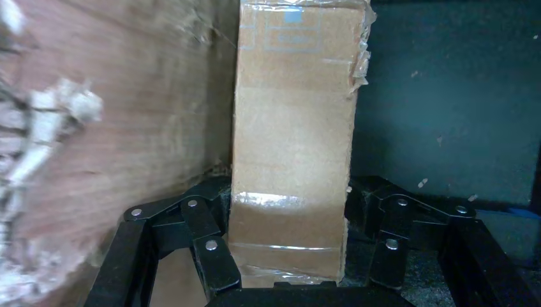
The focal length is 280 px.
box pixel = (293, 127)
